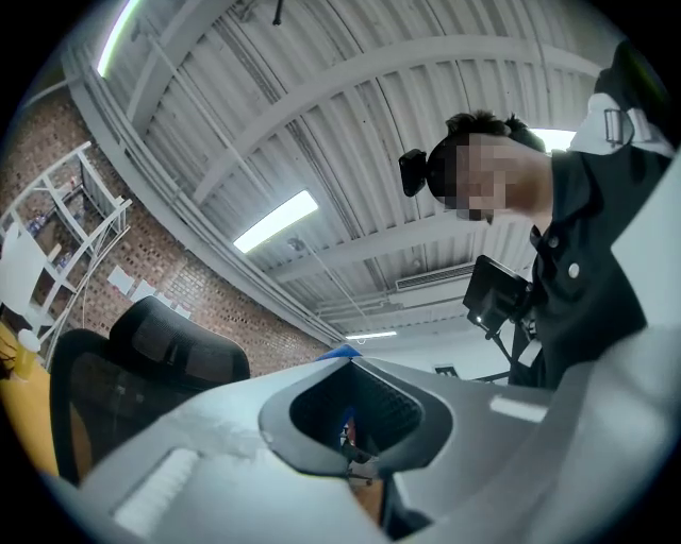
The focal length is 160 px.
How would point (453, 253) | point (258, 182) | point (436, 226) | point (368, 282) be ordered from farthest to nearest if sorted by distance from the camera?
point (368, 282), point (453, 253), point (436, 226), point (258, 182)

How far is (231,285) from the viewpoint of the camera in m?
2.27

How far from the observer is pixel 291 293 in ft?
10.73

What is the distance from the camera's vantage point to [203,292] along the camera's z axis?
184.1 cm

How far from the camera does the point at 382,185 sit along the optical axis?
1.57 m

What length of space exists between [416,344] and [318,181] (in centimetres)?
384.6

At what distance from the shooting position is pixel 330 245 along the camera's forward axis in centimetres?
228.5

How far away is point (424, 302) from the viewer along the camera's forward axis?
249.3 centimetres

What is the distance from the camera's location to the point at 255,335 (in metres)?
2.43

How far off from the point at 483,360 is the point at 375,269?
3144 millimetres

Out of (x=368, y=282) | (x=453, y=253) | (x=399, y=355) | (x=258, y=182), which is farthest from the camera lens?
(x=399, y=355)

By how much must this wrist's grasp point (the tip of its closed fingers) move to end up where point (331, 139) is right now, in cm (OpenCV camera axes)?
(-12.2, -134.6, 116.5)

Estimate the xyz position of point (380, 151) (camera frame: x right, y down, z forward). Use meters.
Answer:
(0.358, -1.187, 1.309)

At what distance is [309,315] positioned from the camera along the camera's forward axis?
10.395 ft

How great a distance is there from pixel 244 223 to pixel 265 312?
160.1cm

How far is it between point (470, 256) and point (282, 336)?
3.59 metres

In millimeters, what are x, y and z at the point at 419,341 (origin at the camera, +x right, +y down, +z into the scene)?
(1819, 1620, 3446)

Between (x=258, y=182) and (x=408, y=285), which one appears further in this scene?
(x=408, y=285)

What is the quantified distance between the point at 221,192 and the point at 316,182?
1.35 m

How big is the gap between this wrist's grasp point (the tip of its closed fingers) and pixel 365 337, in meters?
3.57

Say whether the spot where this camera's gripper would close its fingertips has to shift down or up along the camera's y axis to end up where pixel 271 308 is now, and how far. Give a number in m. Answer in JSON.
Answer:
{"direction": "down", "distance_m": 0.601}

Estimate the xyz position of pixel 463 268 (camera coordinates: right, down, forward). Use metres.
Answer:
(1.721, -0.080, 1.990)

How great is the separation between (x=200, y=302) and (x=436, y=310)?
13.741ft

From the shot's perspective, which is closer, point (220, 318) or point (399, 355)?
point (220, 318)

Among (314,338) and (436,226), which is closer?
(436,226)

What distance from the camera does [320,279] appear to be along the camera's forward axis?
2865 millimetres

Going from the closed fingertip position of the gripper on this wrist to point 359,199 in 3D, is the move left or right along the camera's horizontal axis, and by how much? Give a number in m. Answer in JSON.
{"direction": "right", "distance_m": 0.172}
